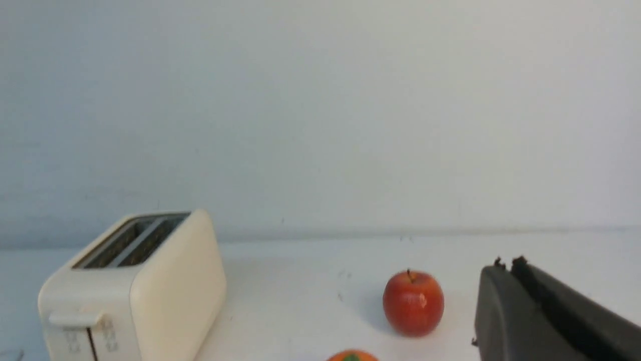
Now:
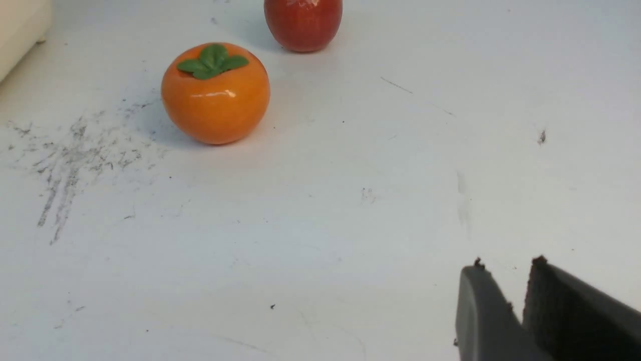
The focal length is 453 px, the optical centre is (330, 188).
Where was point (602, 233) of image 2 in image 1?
out of view
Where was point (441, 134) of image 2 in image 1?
out of view
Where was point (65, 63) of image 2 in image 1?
[231, 339]
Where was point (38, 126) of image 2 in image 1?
out of view
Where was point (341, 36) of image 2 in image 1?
[443, 318]
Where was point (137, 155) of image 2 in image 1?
out of view
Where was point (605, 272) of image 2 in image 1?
out of view
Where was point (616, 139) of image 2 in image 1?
out of view
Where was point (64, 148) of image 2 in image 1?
out of view
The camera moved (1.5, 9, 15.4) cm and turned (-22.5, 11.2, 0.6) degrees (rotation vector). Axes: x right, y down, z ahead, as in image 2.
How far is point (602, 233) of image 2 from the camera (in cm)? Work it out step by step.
In image 1: out of view, so can't triangulate
Depth by eye ≈ 28.1 cm
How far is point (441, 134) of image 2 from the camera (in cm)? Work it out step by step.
In image 1: out of view, so can't triangulate
Depth by eye ≈ 36.4 cm
